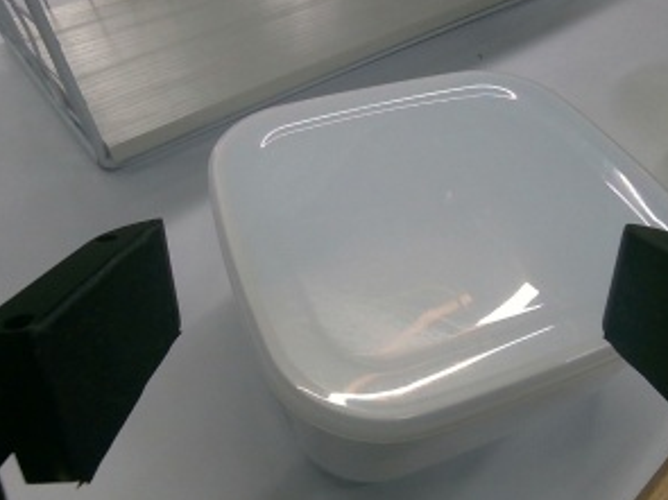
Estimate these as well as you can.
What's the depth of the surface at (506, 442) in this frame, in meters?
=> 0.157 meters or so.
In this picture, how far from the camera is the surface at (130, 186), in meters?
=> Depth: 0.232 meters.
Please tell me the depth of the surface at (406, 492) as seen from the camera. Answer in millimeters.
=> Approximately 148 millimeters.
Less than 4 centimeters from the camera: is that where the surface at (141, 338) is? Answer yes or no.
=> No.
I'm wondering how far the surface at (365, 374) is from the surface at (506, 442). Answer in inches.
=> Roughly 3.1 inches.
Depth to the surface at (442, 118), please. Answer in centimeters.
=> Somewhere near 16.0 centimeters.
